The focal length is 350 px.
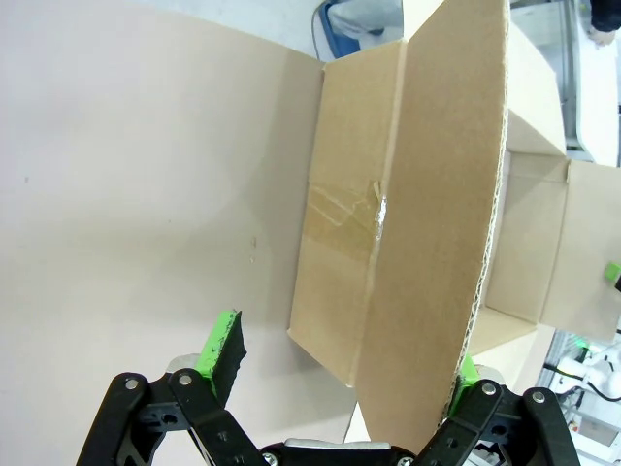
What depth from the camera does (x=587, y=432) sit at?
4.818 ft

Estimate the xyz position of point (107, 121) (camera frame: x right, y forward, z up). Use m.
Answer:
(-0.150, 0.220, 0.086)

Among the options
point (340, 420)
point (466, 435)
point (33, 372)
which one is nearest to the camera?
point (466, 435)

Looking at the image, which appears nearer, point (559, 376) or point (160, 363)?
point (160, 363)

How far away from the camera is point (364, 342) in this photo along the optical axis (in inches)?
8.82

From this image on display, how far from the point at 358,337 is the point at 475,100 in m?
0.168

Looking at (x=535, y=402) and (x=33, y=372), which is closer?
(x=535, y=402)

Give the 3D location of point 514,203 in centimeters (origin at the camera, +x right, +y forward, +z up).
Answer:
(30.9, 47.1, 5.3)

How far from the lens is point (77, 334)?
23.0cm

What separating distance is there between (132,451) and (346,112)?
0.257m

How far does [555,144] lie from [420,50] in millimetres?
339

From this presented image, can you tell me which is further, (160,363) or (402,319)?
(160,363)

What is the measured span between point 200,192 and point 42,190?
0.126 m

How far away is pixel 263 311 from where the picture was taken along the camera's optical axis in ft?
1.025

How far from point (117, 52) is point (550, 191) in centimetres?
53.6

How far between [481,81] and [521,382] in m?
0.815

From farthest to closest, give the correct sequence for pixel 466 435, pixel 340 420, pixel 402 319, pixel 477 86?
pixel 340 420 → pixel 402 319 → pixel 477 86 → pixel 466 435

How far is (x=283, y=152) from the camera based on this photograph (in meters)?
0.297

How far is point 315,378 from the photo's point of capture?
357mm

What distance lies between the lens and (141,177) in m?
0.241

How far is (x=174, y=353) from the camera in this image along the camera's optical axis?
0.901 feet

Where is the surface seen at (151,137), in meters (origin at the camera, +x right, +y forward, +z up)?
(-0.119, 0.239, 0.076)

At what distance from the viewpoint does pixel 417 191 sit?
0.175 meters
